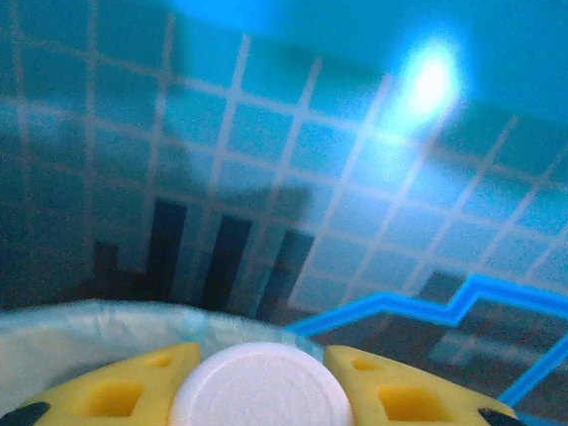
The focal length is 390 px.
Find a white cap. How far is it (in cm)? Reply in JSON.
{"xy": [260, 402], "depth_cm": 6.7}
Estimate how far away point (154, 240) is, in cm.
26.0
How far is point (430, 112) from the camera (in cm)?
20.6
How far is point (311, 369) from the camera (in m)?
0.072
